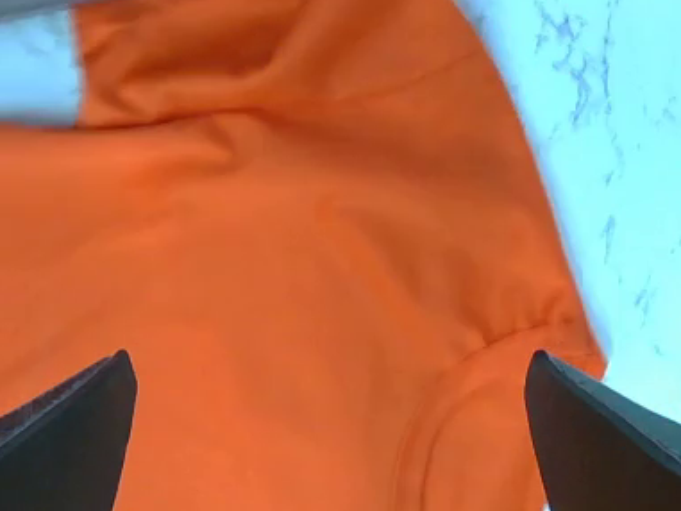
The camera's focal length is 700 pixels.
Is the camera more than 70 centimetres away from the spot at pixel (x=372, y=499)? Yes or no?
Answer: no
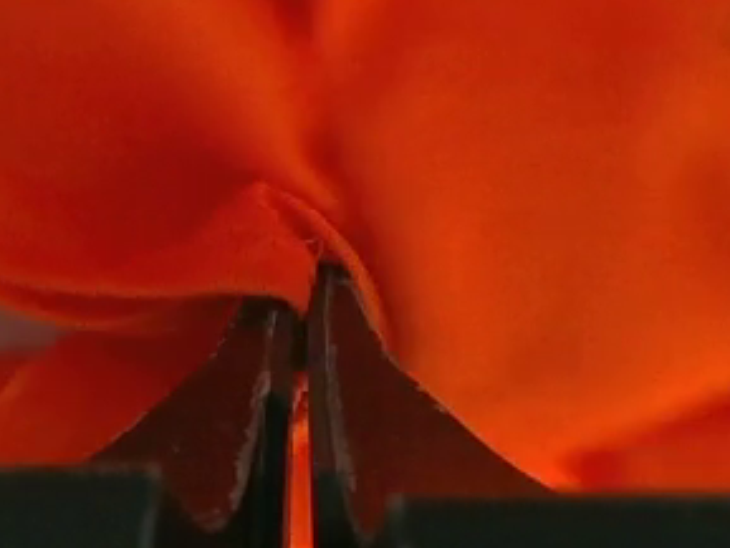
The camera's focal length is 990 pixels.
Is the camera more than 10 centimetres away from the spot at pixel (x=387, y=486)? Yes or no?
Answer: no
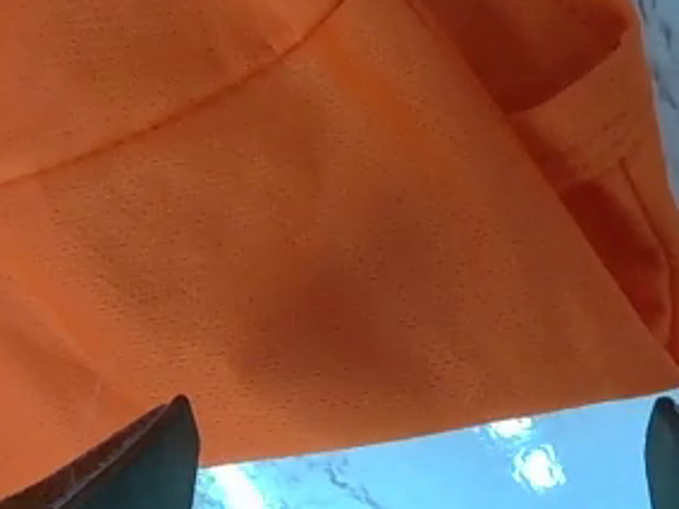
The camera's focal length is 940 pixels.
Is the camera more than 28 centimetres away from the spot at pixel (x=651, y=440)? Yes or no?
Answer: no
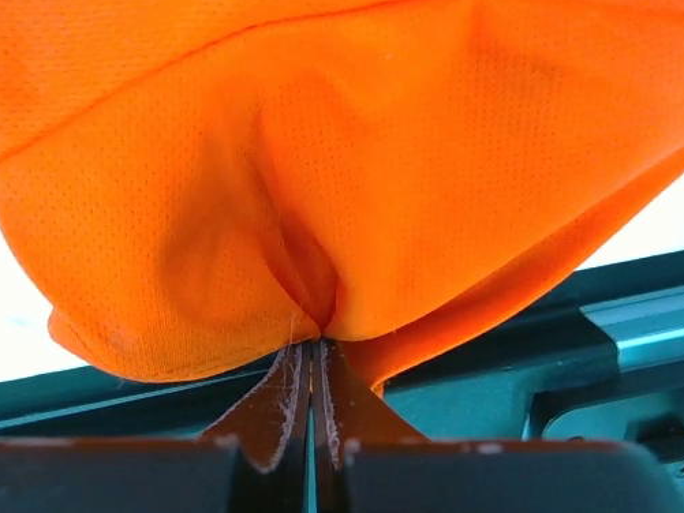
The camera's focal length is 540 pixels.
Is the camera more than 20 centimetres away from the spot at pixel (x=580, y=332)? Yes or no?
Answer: no
